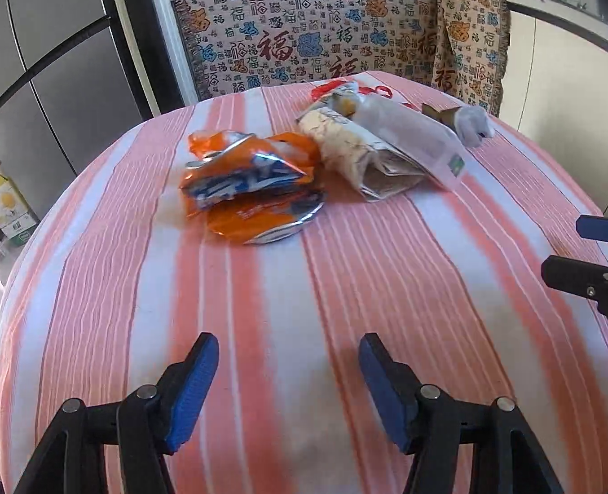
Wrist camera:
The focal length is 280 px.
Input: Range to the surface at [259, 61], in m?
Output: approx. 0.786 metres
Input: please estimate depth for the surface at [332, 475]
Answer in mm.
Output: approx. 81 millimetres
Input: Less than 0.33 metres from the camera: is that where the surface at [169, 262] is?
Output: yes
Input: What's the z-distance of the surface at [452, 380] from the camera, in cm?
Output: approx. 10.2 centimetres
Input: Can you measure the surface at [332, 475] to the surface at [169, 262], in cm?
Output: approx. 15.0 centimetres
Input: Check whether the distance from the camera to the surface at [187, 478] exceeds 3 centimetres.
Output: yes
